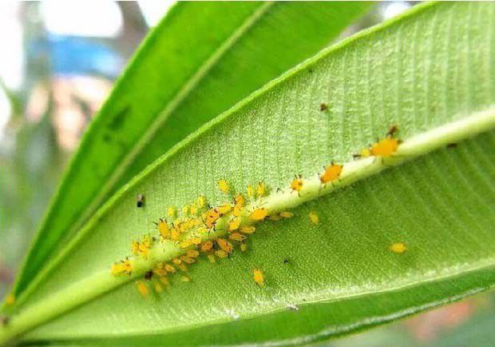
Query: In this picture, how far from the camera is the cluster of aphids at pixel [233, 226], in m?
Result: about 0.06 m
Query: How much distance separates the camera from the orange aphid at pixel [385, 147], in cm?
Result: about 5 cm
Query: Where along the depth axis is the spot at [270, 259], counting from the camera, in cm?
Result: about 6 cm
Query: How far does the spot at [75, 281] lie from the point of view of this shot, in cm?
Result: about 7 cm
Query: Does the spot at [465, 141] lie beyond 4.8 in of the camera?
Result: no
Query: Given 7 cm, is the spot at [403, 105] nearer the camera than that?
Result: yes
